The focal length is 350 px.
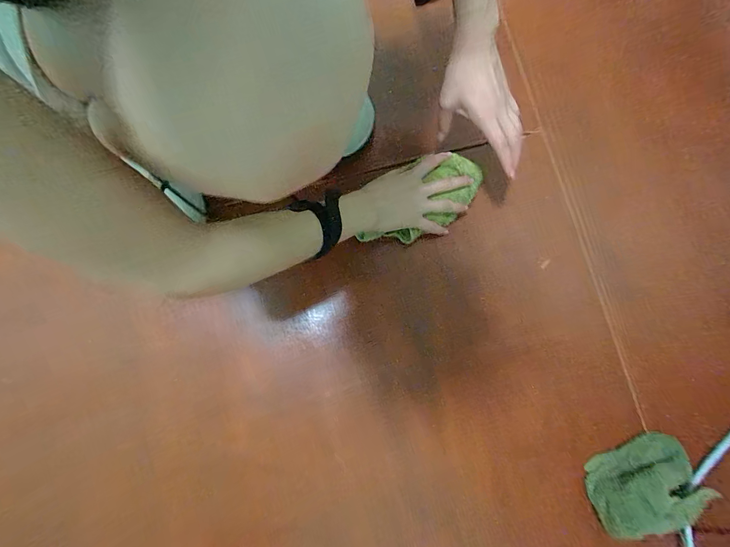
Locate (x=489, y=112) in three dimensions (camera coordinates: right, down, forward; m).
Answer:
(0.145, -0.188, 0.401)

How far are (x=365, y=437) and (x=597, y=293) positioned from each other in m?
0.390

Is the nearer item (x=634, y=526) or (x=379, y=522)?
(x=634, y=526)

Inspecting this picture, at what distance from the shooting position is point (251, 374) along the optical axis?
493 mm

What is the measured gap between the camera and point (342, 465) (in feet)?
1.562

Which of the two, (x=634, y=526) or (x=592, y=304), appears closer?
(x=634, y=526)

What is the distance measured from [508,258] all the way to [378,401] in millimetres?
282

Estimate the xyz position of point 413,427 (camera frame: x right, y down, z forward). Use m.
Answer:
(0.066, 0.210, 0.476)

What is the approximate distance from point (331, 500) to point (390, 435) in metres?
0.118

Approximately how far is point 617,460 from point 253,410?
19.19 inches

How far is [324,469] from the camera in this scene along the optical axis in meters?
0.474

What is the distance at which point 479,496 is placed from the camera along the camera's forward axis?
0.466 metres

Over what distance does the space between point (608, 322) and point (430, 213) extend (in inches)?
11.73

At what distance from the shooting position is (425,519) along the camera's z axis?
477 millimetres

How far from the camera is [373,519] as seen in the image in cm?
48.0

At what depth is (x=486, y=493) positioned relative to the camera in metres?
0.465

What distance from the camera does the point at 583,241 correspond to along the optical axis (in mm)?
519

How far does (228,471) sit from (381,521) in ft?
0.721

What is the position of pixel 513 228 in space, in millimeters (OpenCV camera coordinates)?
(226, -69, 524)

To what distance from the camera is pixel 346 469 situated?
1.567ft
